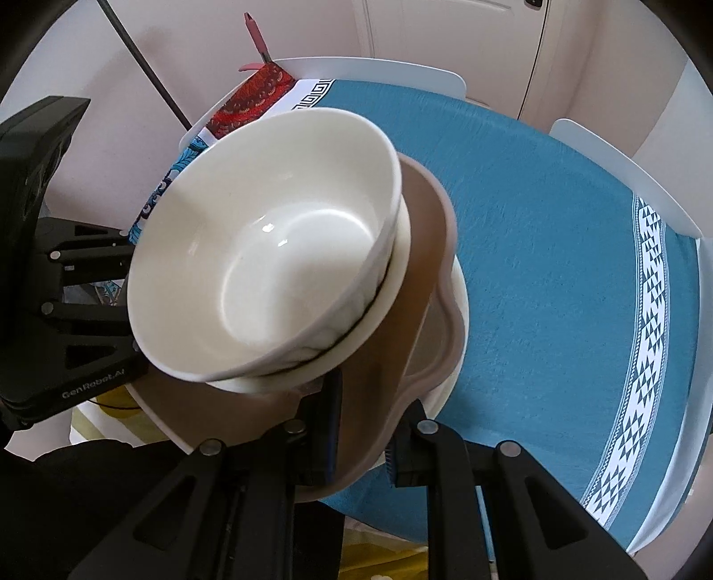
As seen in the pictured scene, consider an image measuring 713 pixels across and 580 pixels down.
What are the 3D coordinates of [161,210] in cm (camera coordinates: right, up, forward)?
(-9.2, 4.3, 10.2)

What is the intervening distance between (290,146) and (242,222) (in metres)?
0.051

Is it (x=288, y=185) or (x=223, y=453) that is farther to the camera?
(x=288, y=185)

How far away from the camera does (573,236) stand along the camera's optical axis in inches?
6.11

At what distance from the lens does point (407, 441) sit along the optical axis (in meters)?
0.072

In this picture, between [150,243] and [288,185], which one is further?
[288,185]

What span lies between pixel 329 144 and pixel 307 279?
0.200ft

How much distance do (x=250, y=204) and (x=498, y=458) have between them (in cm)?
15.3

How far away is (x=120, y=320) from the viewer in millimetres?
92

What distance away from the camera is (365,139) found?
0.086m

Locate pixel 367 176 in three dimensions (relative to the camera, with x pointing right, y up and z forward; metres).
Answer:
(0.005, 0.049, 0.100)

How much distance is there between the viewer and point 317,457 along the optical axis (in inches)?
2.56

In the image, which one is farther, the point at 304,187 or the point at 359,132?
the point at 304,187

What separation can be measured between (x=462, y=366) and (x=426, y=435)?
0.085 metres

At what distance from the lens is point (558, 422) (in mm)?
123

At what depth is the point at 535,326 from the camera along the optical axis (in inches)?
5.66

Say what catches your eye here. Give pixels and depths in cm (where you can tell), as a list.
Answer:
- white plate (461, 288)
- white bowls (268, 268): 13.4 cm
- brown plate (424, 250)

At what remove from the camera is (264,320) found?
124 mm
